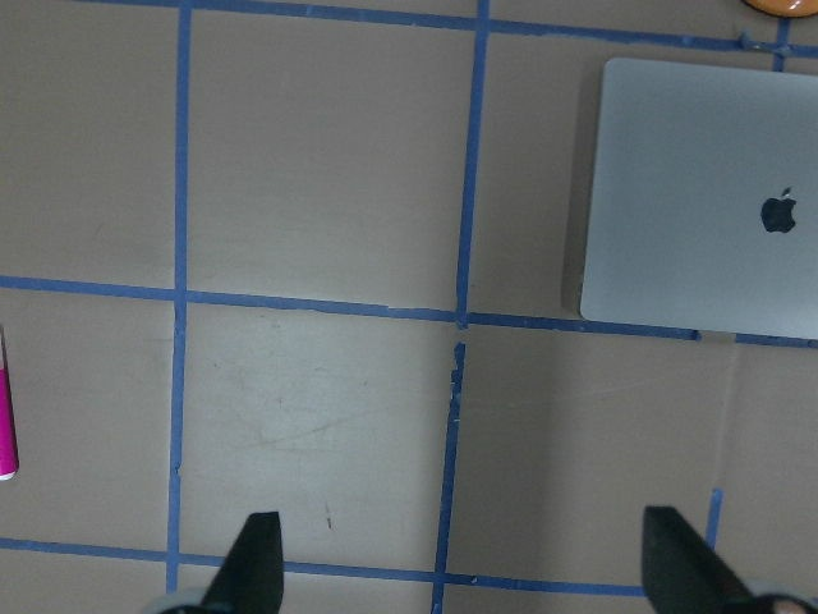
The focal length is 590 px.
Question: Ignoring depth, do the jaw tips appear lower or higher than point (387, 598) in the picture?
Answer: Higher.

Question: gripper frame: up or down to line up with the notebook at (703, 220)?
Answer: Up.

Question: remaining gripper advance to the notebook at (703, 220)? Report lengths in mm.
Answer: 348 mm.

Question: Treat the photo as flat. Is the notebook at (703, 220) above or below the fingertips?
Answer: Above.

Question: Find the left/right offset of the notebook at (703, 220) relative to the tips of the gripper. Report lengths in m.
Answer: Right by 0.227 m.

